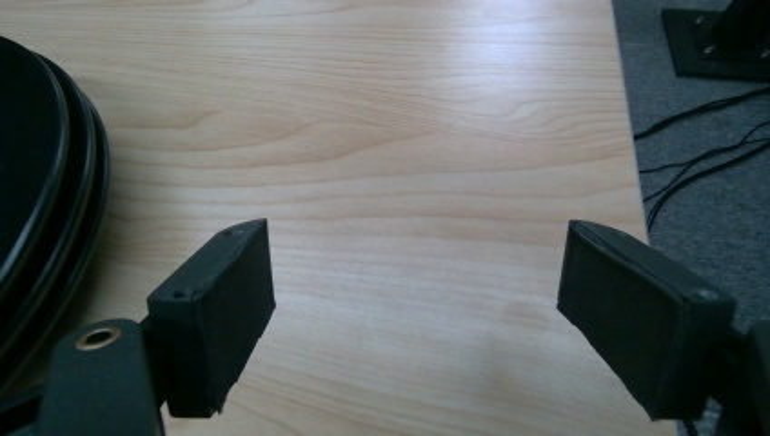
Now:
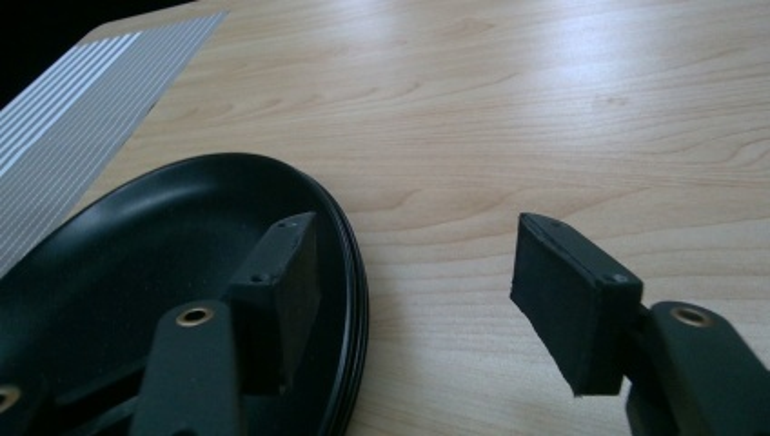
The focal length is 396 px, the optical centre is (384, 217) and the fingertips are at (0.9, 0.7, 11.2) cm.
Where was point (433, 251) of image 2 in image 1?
[214, 176]
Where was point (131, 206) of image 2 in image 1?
out of view
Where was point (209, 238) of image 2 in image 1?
out of view
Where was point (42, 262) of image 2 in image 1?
out of view
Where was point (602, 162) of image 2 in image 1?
[401, 104]
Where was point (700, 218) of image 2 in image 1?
[466, 165]
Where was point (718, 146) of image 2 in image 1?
[501, 102]
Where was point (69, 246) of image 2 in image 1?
out of view
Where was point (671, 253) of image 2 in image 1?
[434, 195]
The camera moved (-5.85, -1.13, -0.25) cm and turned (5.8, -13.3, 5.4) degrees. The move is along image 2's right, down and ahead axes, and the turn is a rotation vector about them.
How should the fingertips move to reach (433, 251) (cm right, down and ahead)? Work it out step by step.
Same point in image 1: (214, 176)
Lens distortion: small
With the camera's turn undone = (214, 176) rotated by (-5.8, 13.3, -5.4) degrees = (314, 229)
Parallax in x = 314 − 433 = -119 px
Pixels from centre = 314 − 384 = -70 px
Depth = (focal length × move right − pixels from centre × move ahead) / parallax = (396 × (-5.85) − (-70) × (-0.25)) / (-119) = (-2316.6 − 17.5) / (-119) = -2334.1 / (-119) = 19.6 cm
Right of the camera = (x − centre x) × depth / focal length = (433 − 384) × 19.6 / 396 = 2.4 cm
Down from the camera = (y − centre y) × depth / focal length = (251 − 217) × 19.6 / 396 = 1.7 cm
Offset = (right, down, depth) − fingertips = (2.4, 1.7, 19.6) − (0.9, 0.7, 11.2) = (1.5, 1.0, 8.4) cm
If I closed now, would that point be between the fingertips? no
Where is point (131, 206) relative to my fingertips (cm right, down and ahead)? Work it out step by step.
Same point in image 1: out of view, so can't triangulate
Depth by eye ≈ 23.3 cm
Right of the camera = (x − centre x) × depth / focal length = (131 − 384) × 23.3 / 396 = -14.9 cm
Down from the camera = (y − centre y) × depth / focal length = (206 − 217) × 23.3 / 396 = -0.6 cm
Offset = (right, down, depth) − fingertips = (-14.9, -0.6, 23.3) − (0.9, 0.7, 11.2) = (-15.8, -1.3, 12.1) cm
If I closed now, would that point be between the fingertips? no
